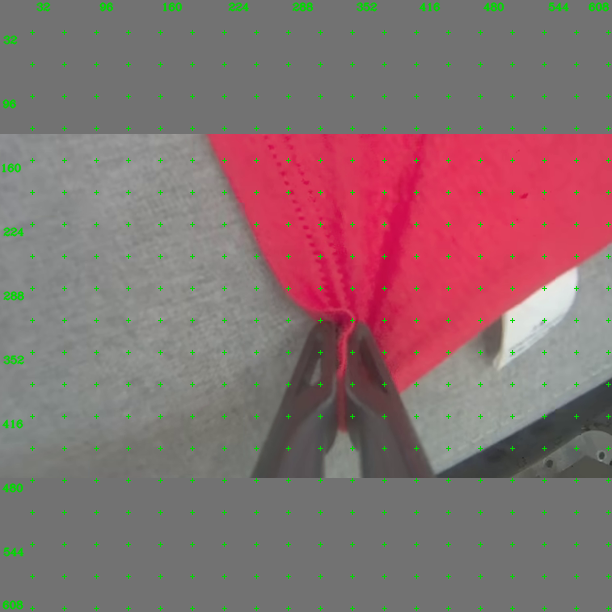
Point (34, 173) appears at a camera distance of 8.3 cm.
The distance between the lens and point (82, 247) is 8.7 cm.
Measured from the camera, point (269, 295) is 9.9 cm away.
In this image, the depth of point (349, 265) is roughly 10.4 cm.
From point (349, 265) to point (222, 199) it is 3.5 cm.
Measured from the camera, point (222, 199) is 9.3 cm away.
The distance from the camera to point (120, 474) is 9.4 cm.
